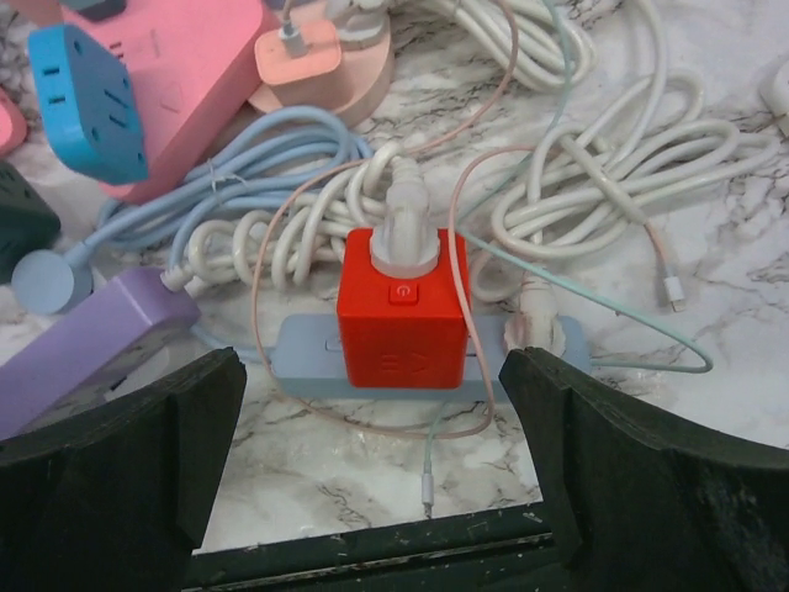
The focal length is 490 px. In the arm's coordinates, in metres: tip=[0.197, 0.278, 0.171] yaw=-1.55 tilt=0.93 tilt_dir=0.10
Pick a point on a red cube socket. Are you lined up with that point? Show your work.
Red cube socket: pixel (403, 333)
Where the gripper would land if lowered vertically: (400, 350)
Gap right in the picture: about 0.002 m
Gap up in the picture: about 0.008 m
Picture right, in the arm's axes = (cos(yaw), sin(yaw)) = (cos(-1.55), sin(-1.55)) = (0.021, -1.000)
Picture up, in the arm's axes = (-sin(yaw), cos(yaw)) = (1.000, 0.021)
Move = gap right * picture right + gap up * picture up = 0.002 * (0.021, -1.000) + 0.008 * (1.000, 0.021) = (0.008, -0.002) m
New position = tip + move = (0.197, 0.278) + (0.008, -0.002) = (0.205, 0.276) m
Distance to move = sqrt(0.008^2 + (-0.002)^2) = 0.008 m
Lined up (within 0.02 m)? 0.008 < 0.02, so yes
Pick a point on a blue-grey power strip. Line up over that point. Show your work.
Blue-grey power strip: pixel (308, 363)
Where the gripper would land if lowered vertically: (400, 350)
Gap right in the picture: about -0.054 m
Gap up in the picture: about -0.009 m
Picture right, in the arm's axes = (cos(yaw), sin(yaw)) = (cos(-1.55), sin(-1.55)) = (0.021, -1.000)
Picture up, in the arm's axes = (-sin(yaw), cos(yaw)) = (1.000, 0.021)
Move = gap right * picture right + gap up * picture up = -0.054 * (0.021, -1.000) + (-0.009) * (1.000, 0.021) = (-0.010, 0.054) m
New position = tip + move = (0.197, 0.278) + (-0.010, 0.054) = (0.187, 0.332) m
Distance to move = sqrt((-0.010)^2 + 0.054^2) = 0.055 m
Lined up already (within 0.02 m)? 0.055 >= 0.02, so no
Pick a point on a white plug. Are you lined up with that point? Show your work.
White plug: pixel (403, 246)
Where the gripper would land if lowered vertically: (400, 350)
Gap right in the picture: about 0.003 m
Gap up in the picture: about 0.046 m
Picture right, in the arm's axes = (cos(yaw), sin(yaw)) = (cos(-1.55), sin(-1.55)) = (0.021, -1.000)
Picture up, in the arm's axes = (-sin(yaw), cos(yaw)) = (1.000, 0.021)
Move = gap right * picture right + gap up * picture up = 0.003 * (0.021, -1.000) + 0.046 * (1.000, 0.021) = (0.046, -0.002) m
New position = tip + move = (0.197, 0.278) + (0.046, -0.002) = (0.243, 0.276) m
Distance to move = sqrt(0.046^2 + (-0.002)^2) = 0.046 m
Lined up (within 0.02 m)? 0.046 >= 0.02, so no
